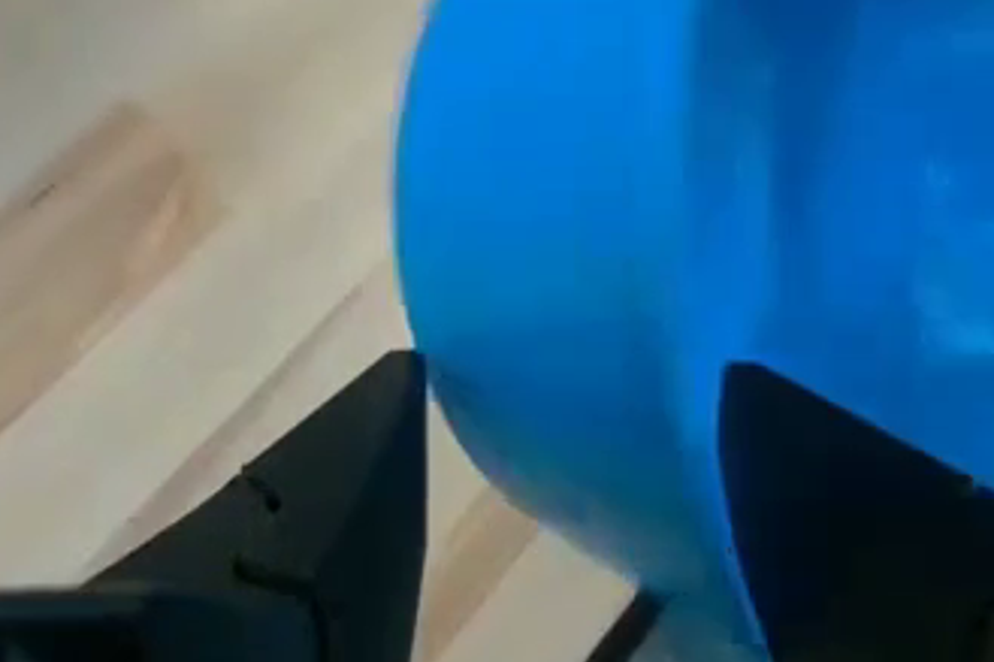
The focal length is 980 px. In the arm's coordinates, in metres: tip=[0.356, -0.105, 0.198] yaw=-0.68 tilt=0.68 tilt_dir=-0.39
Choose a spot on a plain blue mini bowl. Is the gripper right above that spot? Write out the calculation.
Plain blue mini bowl: pixel (720, 149)
Spot straight below the gripper: (103, 213)
Gap right in the picture ~ 0.060 m
Gap up in the picture ~ 0.023 m
Picture right, in the arm's axes = (cos(yaw), sin(yaw)) = (cos(-0.68), sin(-0.68)) = (0.778, -0.629)
Picture up, in the arm's axes = (-sin(yaw), cos(yaw)) = (0.629, 0.778)
Move = gap right * picture right + gap up * picture up = 0.060 * (0.778, -0.629) + 0.023 * (0.629, 0.778) = (0.061, -0.020) m
Target = tip + move = (0.356, -0.105) + (0.061, -0.020) = (0.417, -0.125) m
Length of the move = sqrt(0.061**2 + (-0.020)**2) = 0.064 m
Lined up (within 0.02 m)? 0.064 >= 0.02, so no
